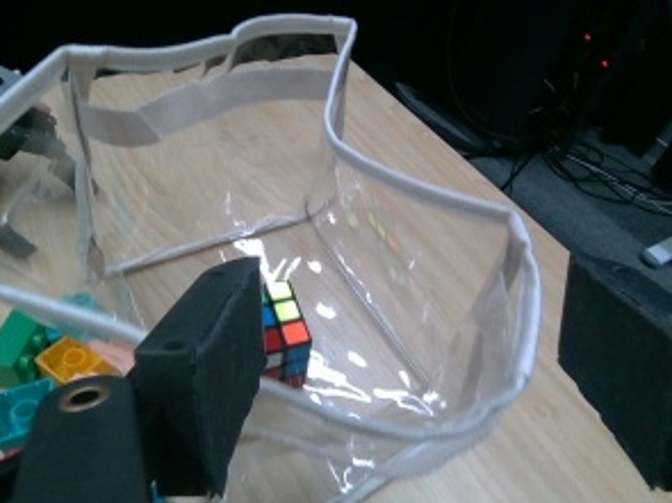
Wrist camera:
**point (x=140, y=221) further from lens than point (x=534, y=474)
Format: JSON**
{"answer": true}

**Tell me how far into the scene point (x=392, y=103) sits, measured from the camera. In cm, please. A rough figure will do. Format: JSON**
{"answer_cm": 66}

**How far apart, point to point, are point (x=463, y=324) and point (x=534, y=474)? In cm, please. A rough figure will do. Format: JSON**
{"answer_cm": 13}

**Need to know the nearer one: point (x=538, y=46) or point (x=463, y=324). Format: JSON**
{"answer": "point (x=463, y=324)"}

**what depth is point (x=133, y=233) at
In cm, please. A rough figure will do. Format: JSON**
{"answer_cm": 44}

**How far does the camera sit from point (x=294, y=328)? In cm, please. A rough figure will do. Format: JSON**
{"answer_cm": 33}

